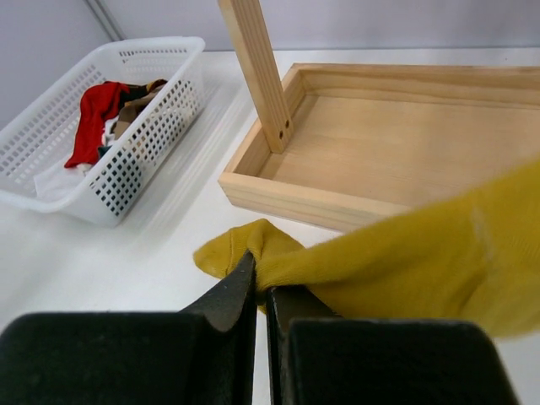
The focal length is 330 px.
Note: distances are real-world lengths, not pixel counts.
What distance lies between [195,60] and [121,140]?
17.9cm

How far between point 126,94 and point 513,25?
2.018 ft

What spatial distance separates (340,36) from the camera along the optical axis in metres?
0.594

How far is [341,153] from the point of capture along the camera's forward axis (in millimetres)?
427

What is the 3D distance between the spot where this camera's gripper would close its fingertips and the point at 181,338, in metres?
0.117

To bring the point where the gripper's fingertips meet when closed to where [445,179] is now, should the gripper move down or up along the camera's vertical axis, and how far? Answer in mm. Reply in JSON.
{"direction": "up", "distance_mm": 49}

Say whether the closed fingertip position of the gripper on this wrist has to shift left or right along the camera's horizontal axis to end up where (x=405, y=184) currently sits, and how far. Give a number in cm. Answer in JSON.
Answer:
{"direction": "right", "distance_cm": 15.7}

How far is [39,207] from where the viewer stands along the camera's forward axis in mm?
368

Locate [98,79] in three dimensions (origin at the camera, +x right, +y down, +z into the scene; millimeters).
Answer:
(-319, -234, 609)

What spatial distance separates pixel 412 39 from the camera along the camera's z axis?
54.1 cm

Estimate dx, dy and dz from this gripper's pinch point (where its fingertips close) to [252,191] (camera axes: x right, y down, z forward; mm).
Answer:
(-16, -36, 226)

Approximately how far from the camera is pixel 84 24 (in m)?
0.767

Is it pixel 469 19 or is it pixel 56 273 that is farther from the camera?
pixel 469 19

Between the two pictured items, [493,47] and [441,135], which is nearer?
[441,135]

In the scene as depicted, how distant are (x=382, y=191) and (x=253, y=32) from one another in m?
0.221

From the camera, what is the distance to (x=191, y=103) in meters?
0.532

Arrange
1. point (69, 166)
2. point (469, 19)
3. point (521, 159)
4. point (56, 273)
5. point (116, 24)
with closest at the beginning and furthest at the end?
point (521, 159), point (56, 273), point (469, 19), point (69, 166), point (116, 24)

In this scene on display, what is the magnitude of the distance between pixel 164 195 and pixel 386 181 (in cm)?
30.4

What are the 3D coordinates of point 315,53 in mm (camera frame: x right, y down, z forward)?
(82, -276, 598)

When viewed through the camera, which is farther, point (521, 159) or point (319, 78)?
point (319, 78)

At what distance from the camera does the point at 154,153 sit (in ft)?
1.582

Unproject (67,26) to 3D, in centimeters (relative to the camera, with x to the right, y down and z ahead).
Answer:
(-45.6, -40.4, 73.8)

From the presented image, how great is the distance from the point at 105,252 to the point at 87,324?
45.9 centimetres

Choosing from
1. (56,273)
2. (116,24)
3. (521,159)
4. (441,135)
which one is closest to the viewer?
(521,159)

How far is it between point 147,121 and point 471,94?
1.367ft

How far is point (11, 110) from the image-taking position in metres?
0.678

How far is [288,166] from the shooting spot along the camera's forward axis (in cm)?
43.8
